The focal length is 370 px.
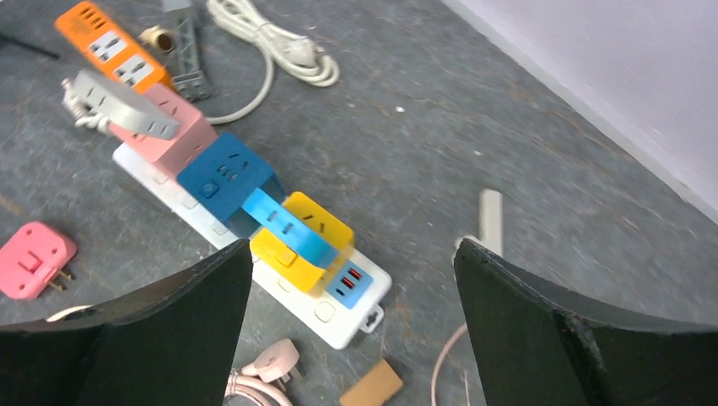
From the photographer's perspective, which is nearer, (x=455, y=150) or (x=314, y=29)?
(x=455, y=150)

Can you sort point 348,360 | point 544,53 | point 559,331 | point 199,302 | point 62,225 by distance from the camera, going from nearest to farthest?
1. point 559,331
2. point 199,302
3. point 348,360
4. point 62,225
5. point 544,53

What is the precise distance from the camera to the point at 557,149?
39.4 cm

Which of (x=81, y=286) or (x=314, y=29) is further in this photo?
(x=314, y=29)

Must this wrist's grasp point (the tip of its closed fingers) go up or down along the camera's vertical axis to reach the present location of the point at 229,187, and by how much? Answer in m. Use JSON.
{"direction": "up", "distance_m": 0.030}

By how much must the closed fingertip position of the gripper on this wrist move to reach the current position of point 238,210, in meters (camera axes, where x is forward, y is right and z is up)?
(0.137, -0.091, 0.012)

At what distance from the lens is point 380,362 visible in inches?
12.13

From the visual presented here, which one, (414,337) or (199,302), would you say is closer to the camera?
(199,302)

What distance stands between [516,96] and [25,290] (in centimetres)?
53.8

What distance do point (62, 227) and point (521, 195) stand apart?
0.477 metres

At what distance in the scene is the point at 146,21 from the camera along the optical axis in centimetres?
45.9

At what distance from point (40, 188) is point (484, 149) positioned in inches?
18.89

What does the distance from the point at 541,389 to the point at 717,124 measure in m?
0.402

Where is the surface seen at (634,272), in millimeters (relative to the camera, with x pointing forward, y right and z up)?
(351, 269, -66)

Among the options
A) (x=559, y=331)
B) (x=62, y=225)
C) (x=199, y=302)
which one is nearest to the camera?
(x=559, y=331)

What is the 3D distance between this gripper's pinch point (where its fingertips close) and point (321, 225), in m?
0.131

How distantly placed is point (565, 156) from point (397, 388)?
0.293m

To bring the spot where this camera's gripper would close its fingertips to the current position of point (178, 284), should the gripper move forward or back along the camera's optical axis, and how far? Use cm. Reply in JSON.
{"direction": "back", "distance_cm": 5.4}

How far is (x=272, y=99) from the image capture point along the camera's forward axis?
420 millimetres

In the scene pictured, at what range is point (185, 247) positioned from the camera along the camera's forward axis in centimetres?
36.6

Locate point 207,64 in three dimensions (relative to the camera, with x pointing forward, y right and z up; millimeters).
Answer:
(437, -180, 168)

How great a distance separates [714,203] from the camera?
370mm

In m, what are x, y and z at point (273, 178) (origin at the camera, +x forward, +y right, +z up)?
(0.299, -0.069, 0.021)

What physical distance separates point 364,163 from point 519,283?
0.305 meters

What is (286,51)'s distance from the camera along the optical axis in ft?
1.318

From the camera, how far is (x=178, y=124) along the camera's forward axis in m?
0.298

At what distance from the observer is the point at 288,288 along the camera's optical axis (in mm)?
322
